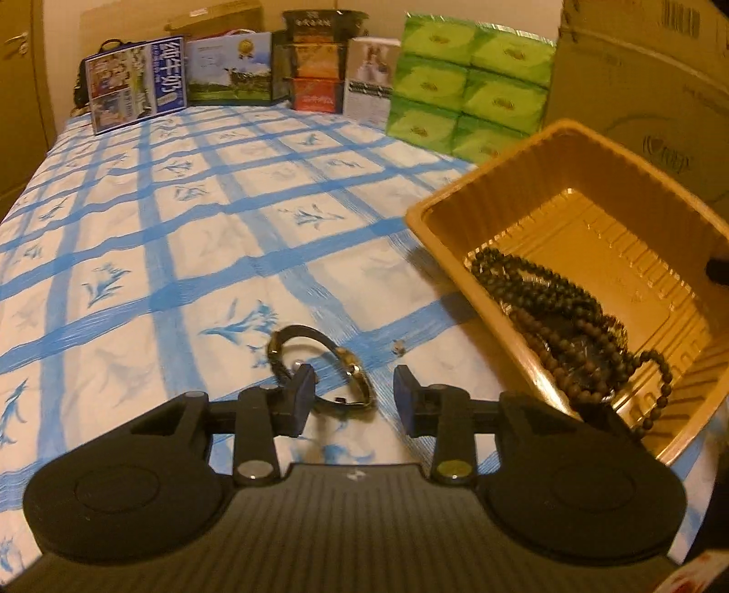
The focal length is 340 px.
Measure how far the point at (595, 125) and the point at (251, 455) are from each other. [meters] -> Roughly 0.491 m.
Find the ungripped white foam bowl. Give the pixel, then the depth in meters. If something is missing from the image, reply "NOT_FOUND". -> NOT_FOUND
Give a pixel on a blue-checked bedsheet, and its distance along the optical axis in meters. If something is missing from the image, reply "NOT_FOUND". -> (182, 227), 0.310 m
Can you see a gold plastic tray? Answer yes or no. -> Yes.
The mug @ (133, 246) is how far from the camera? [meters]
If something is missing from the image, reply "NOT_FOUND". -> NOT_FOUND
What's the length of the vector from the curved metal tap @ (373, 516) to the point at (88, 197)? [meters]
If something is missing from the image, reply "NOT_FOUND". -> NOT_FOUND
